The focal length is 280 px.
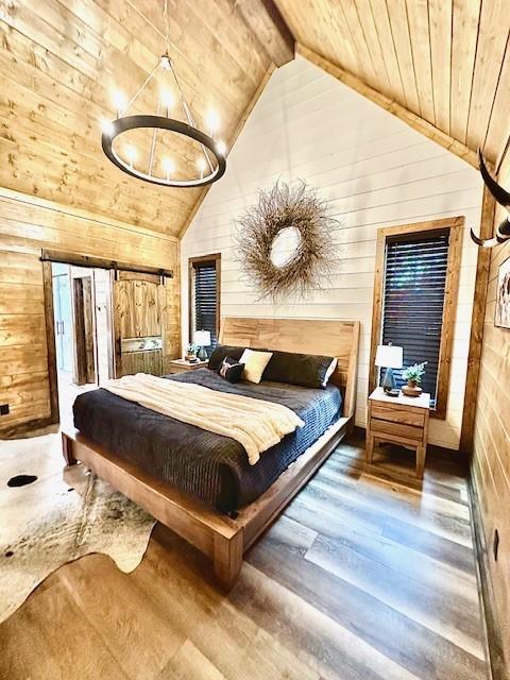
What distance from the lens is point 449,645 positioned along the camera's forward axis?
1.26m

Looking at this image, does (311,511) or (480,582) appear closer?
(480,582)

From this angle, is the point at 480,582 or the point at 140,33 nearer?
the point at 480,582

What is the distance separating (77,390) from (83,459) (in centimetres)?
344

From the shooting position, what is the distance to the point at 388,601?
1.45 m

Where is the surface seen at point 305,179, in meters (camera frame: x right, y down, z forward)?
(0.62, -1.96, 3.47)

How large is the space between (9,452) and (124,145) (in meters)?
3.59

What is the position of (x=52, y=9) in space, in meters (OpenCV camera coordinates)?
(-1.60, -2.62, 2.25)

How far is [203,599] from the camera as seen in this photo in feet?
4.77

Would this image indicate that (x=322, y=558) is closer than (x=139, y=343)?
Yes

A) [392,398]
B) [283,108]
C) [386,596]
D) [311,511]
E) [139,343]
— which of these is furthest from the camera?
[139,343]

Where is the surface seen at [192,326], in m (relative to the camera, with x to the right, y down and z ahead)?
(-1.09, -0.23, 5.00)

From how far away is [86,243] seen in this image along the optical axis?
12.7ft

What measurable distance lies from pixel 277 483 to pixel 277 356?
1.65 metres

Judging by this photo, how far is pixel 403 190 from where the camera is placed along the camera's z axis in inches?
113

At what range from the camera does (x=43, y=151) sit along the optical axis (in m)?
3.02

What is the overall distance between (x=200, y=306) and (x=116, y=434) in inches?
121

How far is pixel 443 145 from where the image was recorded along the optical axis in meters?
2.62

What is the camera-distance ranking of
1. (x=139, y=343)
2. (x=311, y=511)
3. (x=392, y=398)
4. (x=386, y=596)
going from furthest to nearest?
(x=139, y=343)
(x=392, y=398)
(x=311, y=511)
(x=386, y=596)

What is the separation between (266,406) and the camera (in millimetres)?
2229

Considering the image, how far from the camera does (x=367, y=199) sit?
3076 mm

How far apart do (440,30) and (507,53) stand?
487 mm

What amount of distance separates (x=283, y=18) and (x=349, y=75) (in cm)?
93
